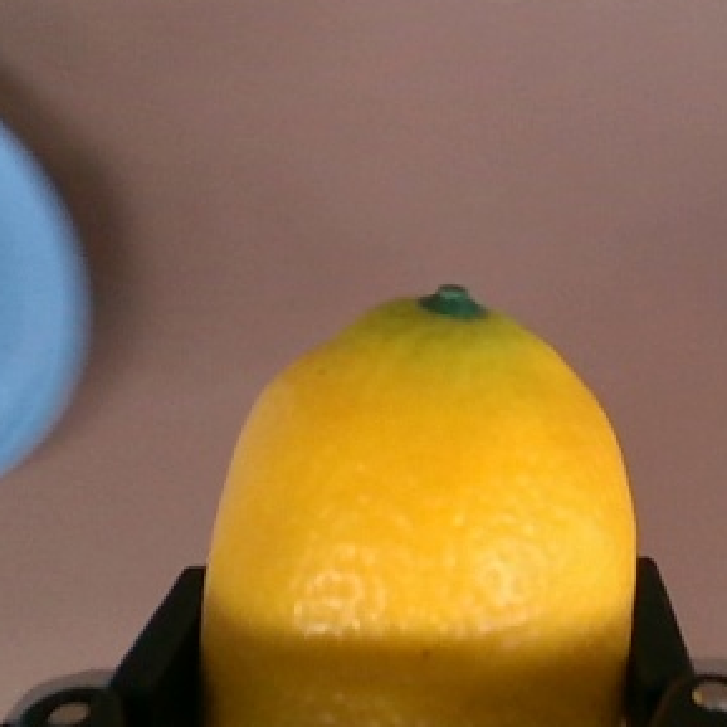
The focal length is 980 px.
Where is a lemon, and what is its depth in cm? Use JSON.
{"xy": [416, 602], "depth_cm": 11.2}
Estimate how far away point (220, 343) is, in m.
0.411
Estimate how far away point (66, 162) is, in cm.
37.7
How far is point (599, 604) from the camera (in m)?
0.123
